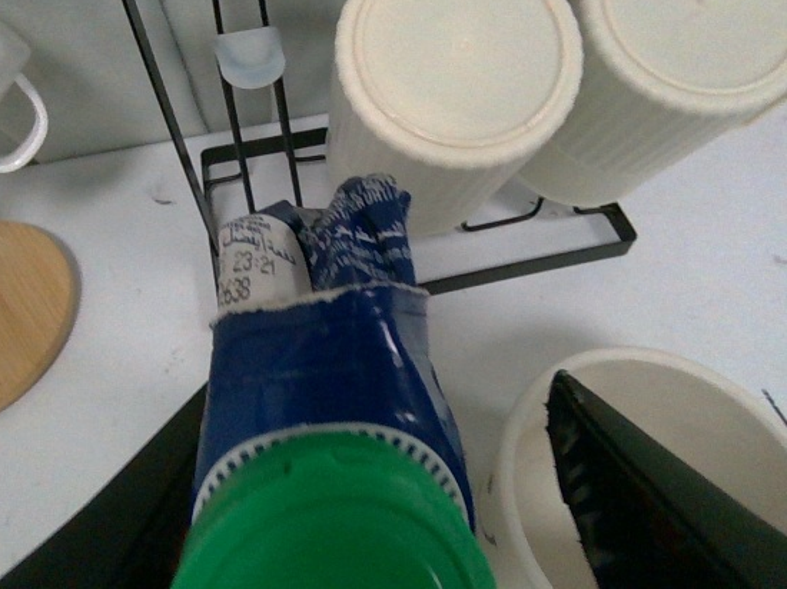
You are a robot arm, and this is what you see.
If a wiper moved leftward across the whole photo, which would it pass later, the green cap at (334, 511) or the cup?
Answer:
the green cap
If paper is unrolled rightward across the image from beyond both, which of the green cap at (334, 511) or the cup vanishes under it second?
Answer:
the cup
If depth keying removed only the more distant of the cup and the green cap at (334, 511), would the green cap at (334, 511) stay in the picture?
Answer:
yes
